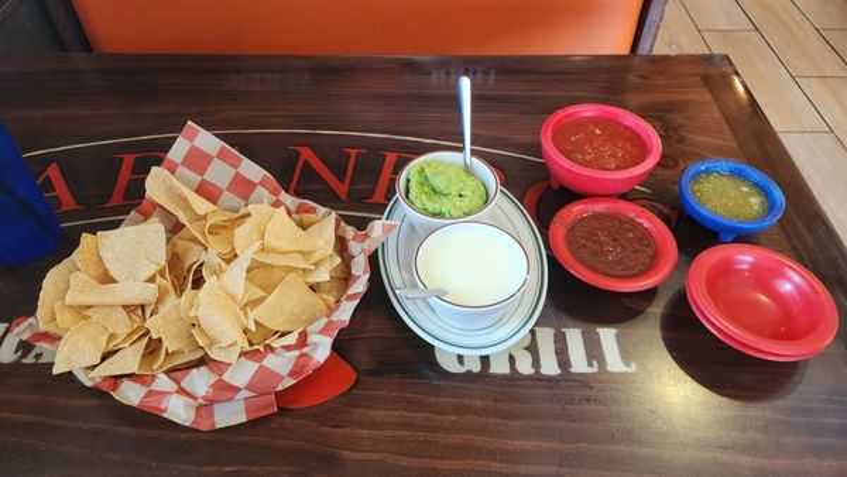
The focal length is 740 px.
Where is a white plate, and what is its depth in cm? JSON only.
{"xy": [427, 315], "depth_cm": 67.8}
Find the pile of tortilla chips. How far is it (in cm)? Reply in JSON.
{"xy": [189, 287], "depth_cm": 65.3}
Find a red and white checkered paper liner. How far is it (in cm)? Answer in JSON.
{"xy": [253, 367], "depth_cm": 60.4}
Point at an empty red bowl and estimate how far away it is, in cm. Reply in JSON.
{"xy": [763, 299], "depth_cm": 68.3}
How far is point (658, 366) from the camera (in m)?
0.664
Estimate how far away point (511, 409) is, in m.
0.634
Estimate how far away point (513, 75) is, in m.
0.947
